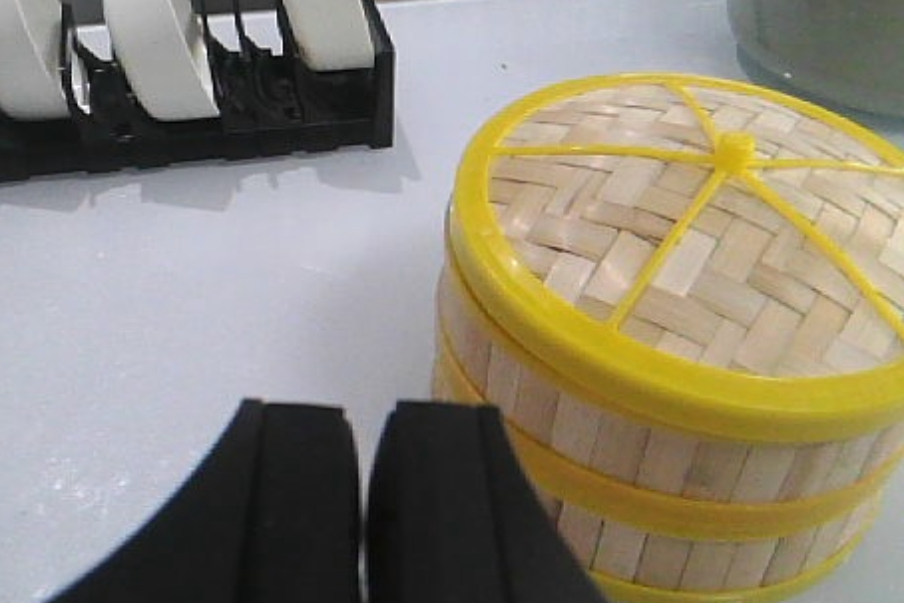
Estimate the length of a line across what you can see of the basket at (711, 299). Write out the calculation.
Real size ≈ 20.3 cm
Opposite edges: (454, 195), (899, 459)
Size in pixels = √((899 - 454)² + (459 - 195)²) = 517 px
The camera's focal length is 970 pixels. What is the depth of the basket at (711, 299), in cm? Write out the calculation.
Distance = focal length · real size / size in pixels = 970 · 20.3 / 517 = 38.1 cm
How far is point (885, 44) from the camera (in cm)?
68.1
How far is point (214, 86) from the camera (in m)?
0.706
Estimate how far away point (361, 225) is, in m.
0.641
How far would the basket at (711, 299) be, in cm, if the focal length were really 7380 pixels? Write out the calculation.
Distance = focal length · real size / size in pixels = 7380 · 20.3 / 517 = 289.8 cm
